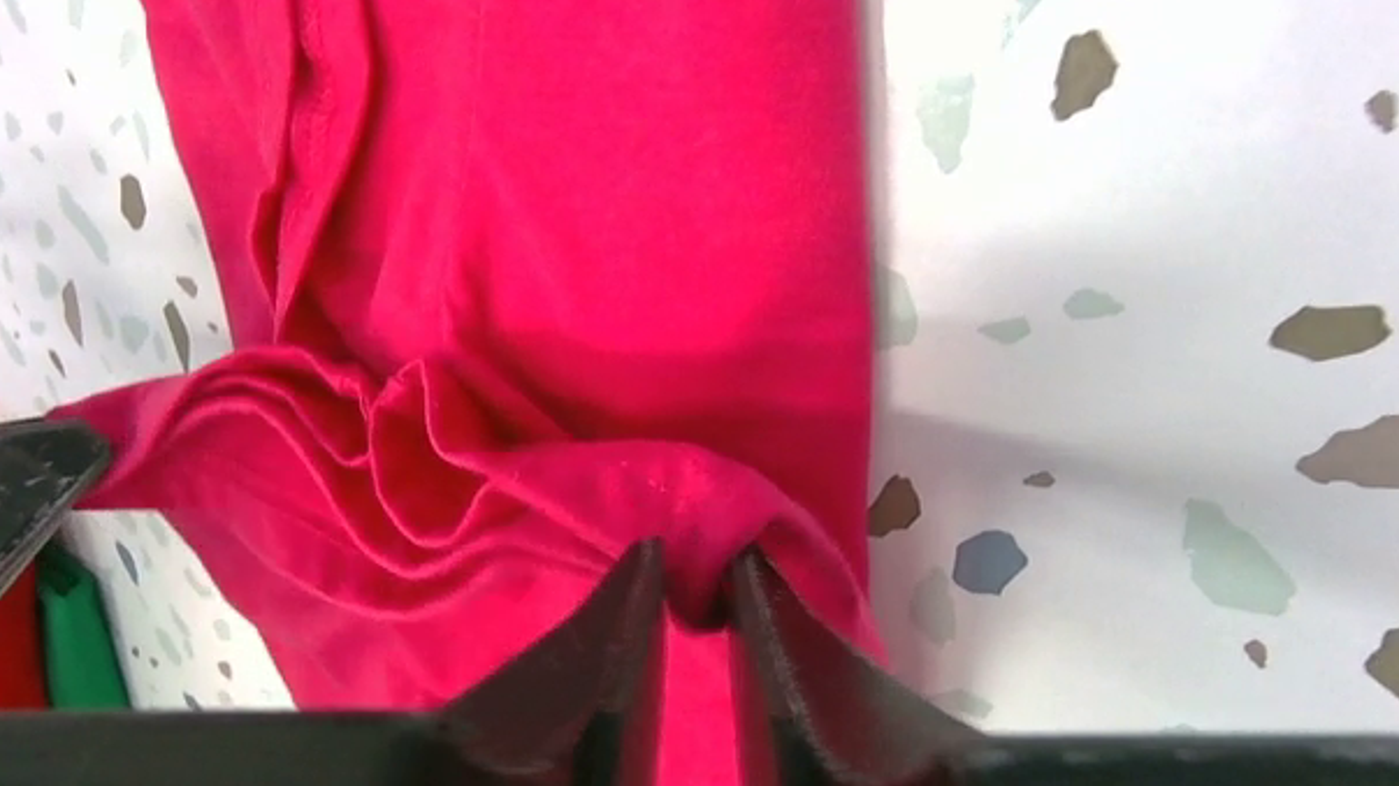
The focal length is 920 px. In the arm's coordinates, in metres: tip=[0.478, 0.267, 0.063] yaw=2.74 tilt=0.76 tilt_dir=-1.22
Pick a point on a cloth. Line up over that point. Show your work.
Cloth: at (516, 133)
Spot straight below the gripper: (695, 556)
Gap right in the picture ≈ -0.058 m
Gap up in the picture ≈ 0.065 m
Picture right, in the arm's axes = (cos(yaw), sin(yaw)) = (cos(2.74), sin(2.74)) = (-0.920, 0.391)
Picture up, in the arm's axes = (-sin(yaw), cos(yaw)) = (-0.391, -0.920)
Move = gap right × picture right + gap up × picture up = -0.058 × (-0.920, 0.391) + 0.065 × (-0.391, -0.920) = (0.028, -0.082) m
New position = tip + move = (0.478, 0.267) + (0.028, -0.082) = (0.506, 0.185) m
Length of the move = √(0.028² + (-0.082)²) = 0.087 m
Lined up already (within 0.02 m)? 0.087 ≥ 0.02, so no
